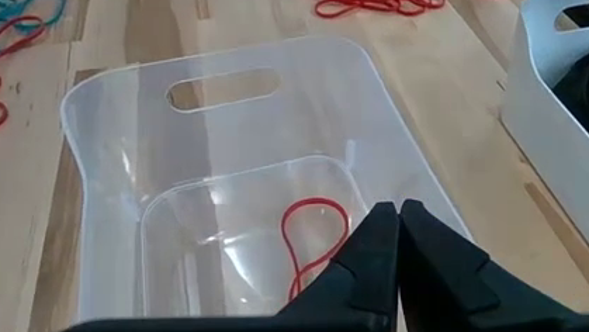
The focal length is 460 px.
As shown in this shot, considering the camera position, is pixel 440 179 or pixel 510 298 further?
pixel 440 179

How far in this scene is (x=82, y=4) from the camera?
0.414 m

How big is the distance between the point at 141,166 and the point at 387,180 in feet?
0.484

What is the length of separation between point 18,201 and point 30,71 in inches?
4.90

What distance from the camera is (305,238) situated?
247 millimetres

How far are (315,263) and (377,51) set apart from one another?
7.42 inches

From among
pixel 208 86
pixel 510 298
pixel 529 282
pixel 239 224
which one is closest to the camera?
pixel 510 298

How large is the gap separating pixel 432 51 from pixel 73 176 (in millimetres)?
263

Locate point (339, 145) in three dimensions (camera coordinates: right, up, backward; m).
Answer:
(0.029, 0.013, -0.289)

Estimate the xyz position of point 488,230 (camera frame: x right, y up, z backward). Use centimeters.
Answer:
(10.7, -3.6, -24.1)

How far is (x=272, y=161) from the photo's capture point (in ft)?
0.930

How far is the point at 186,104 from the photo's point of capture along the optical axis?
323 millimetres

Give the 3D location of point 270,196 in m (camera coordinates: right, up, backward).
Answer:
(-0.013, -0.017, -0.267)

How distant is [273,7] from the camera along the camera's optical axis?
39.9 cm

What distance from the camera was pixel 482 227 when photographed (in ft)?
0.796

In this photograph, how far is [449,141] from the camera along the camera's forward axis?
285mm

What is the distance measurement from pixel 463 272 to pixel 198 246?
19.9 cm

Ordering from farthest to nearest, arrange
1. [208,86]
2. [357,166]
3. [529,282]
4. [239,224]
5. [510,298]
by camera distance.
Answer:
[208,86], [357,166], [239,224], [529,282], [510,298]

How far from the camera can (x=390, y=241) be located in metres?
0.079

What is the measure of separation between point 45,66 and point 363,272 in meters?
0.360

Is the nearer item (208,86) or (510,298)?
(510,298)

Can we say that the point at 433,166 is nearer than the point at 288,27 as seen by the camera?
Yes

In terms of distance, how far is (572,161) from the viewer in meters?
0.221
